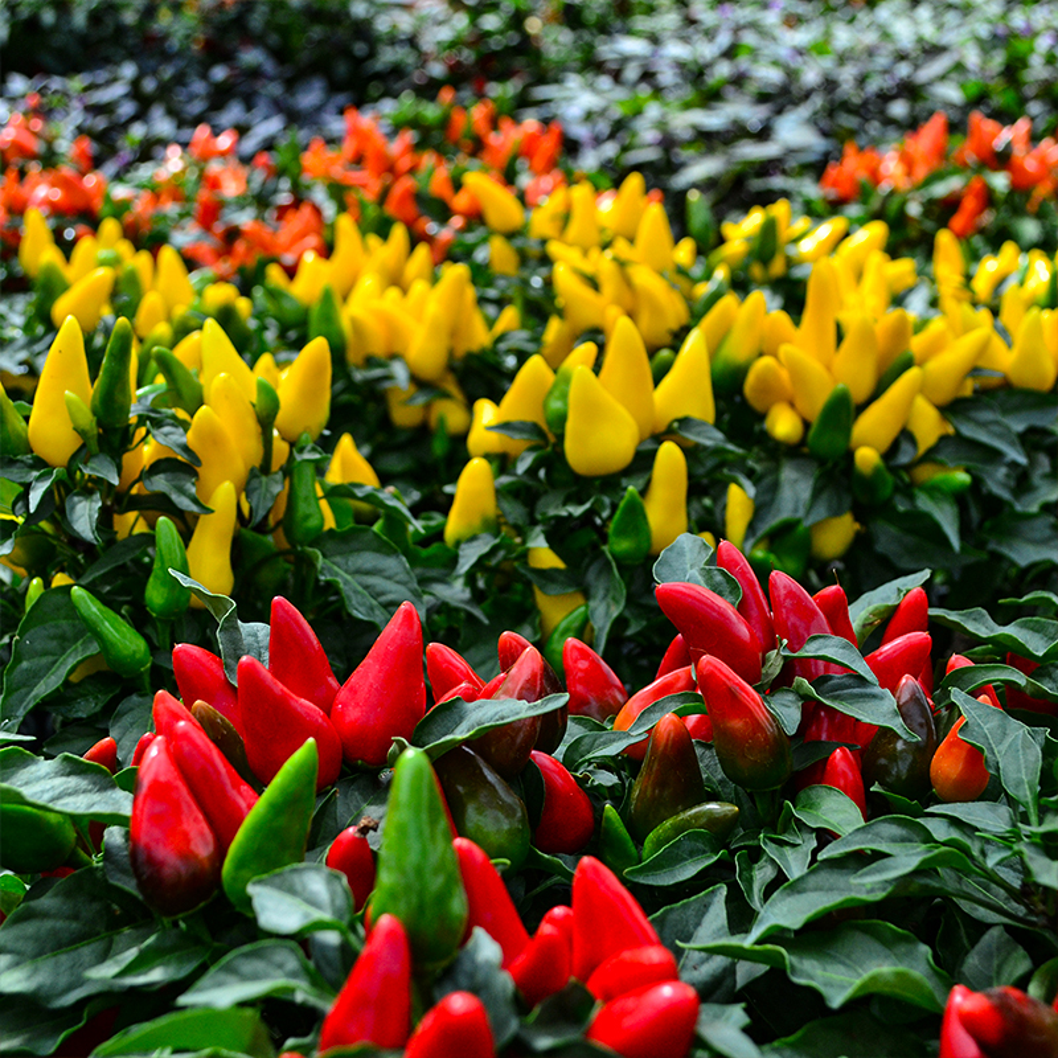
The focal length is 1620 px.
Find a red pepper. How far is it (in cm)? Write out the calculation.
Location: (171, 837)
Edge pixels: (152, 741), (185, 911)
Size in the image = sqrt((185 - 152)^2 + (911 - 741)^2) = 173 px
Real size: about 3.5 cm
Depth = focal length * real size / size in the image = 1620 * 3.5 / 173 = 32.8 cm
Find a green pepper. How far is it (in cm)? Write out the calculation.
Location: (421, 865)
Edge pixels: (407, 749), (431, 966)
Size in the image = sqrt((431 - 407)^2 + (966 - 749)^2) = 218 px
Real size: about 4.1 cm
Depth = focal length * real size / size in the image = 1620 * 4.1 / 218 = 30.5 cm
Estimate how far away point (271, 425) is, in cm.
52.5
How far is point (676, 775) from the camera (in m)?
0.377
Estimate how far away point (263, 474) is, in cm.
53.1
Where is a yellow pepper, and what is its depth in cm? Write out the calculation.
Location: (53, 396)
Edge pixels: (48, 462), (73, 318)
Size in the image = sqrt((73 - 48)^2 + (462 - 318)^2) = 146 px
Real size: about 4.4 cm
Depth = focal length * real size / size in the image = 1620 * 4.4 / 146 = 48.8 cm
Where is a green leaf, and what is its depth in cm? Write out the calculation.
Location: (853, 964)
Edge pixels: (705, 946), (948, 980)
Size in the image = sqrt((948 - 705)^2 + (980 - 946)^2) = 245 px
Real size: about 5.0 cm
Depth = focal length * real size / size in the image = 1620 * 5.0 / 245 = 33.1 cm
